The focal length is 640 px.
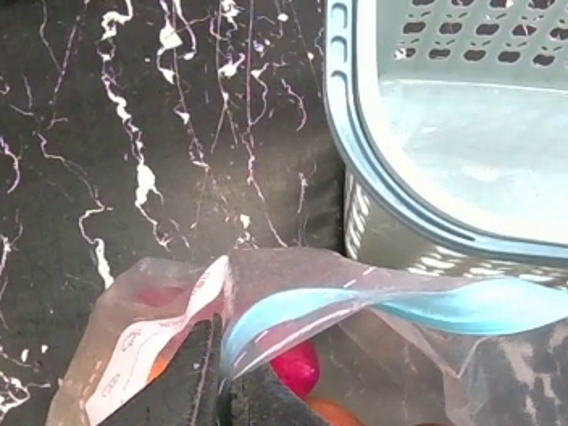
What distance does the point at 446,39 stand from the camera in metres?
0.41

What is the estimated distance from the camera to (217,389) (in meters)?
0.10

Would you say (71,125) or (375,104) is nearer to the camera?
(375,104)

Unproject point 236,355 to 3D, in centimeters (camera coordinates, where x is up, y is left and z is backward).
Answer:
(-2.7, 0.9, -11.8)

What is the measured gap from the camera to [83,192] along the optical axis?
393 millimetres

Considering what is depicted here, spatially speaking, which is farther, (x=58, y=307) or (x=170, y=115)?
(x=170, y=115)

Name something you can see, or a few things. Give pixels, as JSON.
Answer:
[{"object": "bag", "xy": [454, 368]}]

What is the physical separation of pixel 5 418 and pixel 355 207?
0.23 meters

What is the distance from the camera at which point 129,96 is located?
1.380 feet

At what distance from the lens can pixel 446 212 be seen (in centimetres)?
22.7

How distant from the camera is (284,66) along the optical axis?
43.6cm

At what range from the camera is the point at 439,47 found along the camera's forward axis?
1.370 feet

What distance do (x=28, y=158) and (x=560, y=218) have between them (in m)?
0.34

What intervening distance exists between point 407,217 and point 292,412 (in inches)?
5.77

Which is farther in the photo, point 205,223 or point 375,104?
point 205,223

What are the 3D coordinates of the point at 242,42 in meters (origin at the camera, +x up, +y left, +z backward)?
(0.116, 0.029, -0.441)

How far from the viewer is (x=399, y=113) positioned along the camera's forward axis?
0.42 metres

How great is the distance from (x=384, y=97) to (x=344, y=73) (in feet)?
0.66
